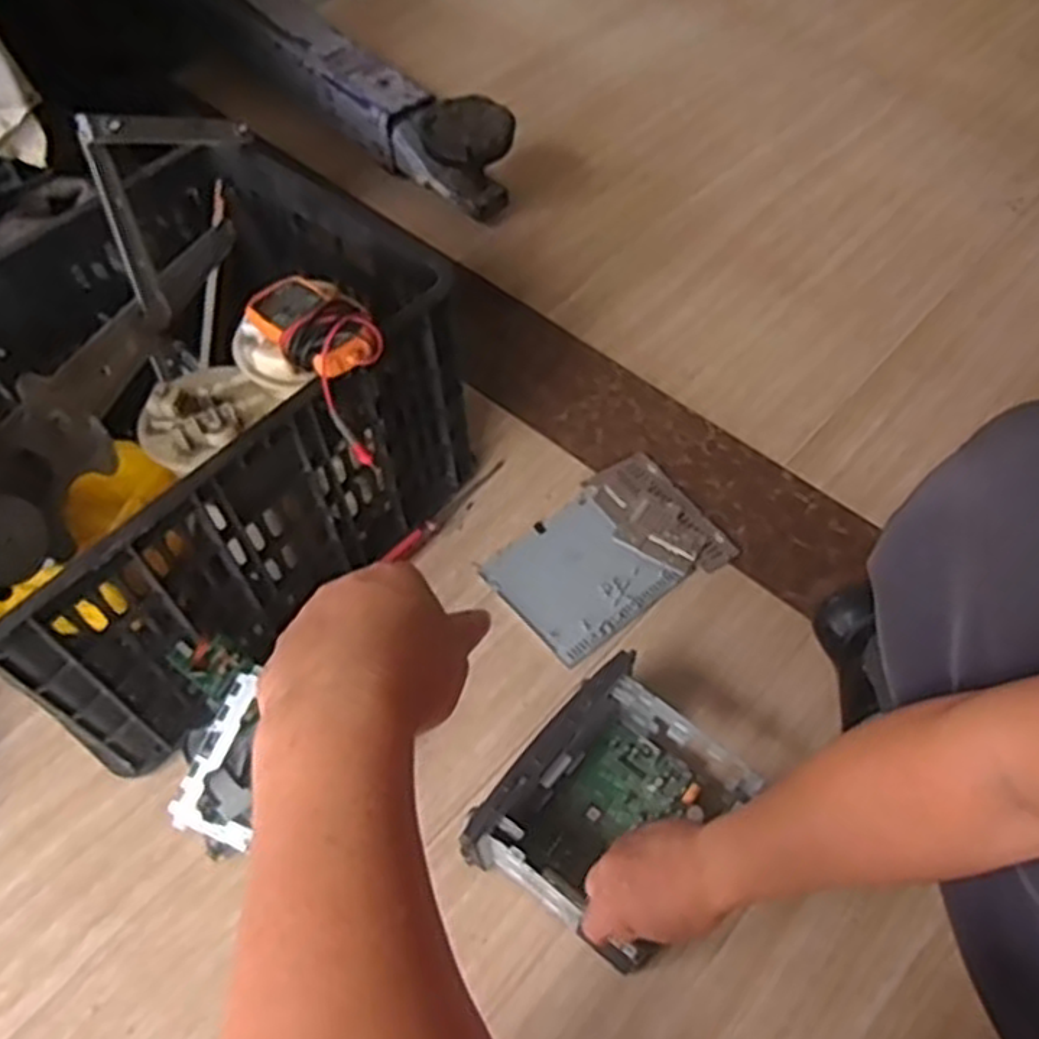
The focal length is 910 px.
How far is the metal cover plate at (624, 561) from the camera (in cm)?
99.4
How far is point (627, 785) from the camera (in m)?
0.72
